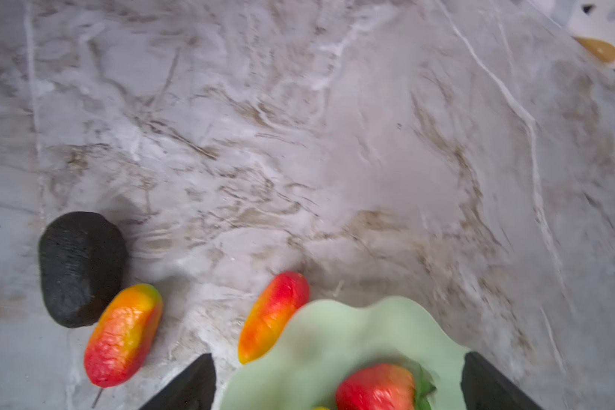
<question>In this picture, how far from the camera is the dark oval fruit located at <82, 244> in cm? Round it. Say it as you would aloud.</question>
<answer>Twenty centimetres</answer>
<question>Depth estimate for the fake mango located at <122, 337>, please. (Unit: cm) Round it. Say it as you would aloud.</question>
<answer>Twenty centimetres</answer>
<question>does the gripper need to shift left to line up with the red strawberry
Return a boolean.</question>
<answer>False</answer>
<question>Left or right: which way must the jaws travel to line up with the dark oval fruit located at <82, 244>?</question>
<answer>Left</answer>
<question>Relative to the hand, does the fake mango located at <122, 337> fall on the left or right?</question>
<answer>Left</answer>
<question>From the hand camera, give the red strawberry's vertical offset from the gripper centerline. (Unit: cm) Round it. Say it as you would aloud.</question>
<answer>Down: thirteen centimetres</answer>
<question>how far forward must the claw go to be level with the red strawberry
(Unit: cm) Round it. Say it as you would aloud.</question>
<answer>Six centimetres</answer>
